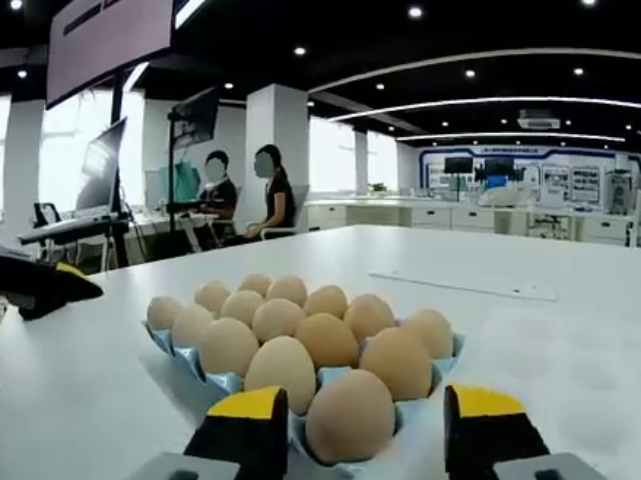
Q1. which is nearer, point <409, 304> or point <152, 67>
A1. Point <409, 304>

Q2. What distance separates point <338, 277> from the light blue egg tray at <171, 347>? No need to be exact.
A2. 13 in

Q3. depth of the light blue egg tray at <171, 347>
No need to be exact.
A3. 8 in

